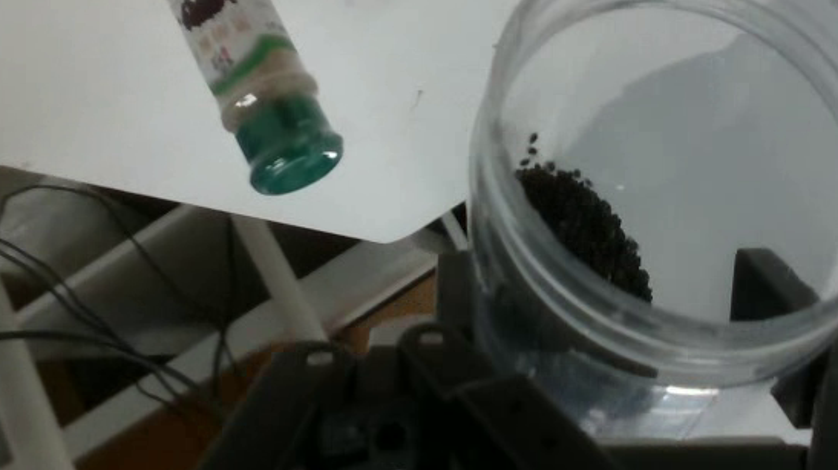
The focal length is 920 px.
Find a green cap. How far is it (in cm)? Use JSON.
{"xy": [288, 141], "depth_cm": 33.1}
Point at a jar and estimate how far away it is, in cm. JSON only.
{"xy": [244, 51], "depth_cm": 34.2}
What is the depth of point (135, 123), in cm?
45.8
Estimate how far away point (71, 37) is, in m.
0.379
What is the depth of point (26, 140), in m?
0.425
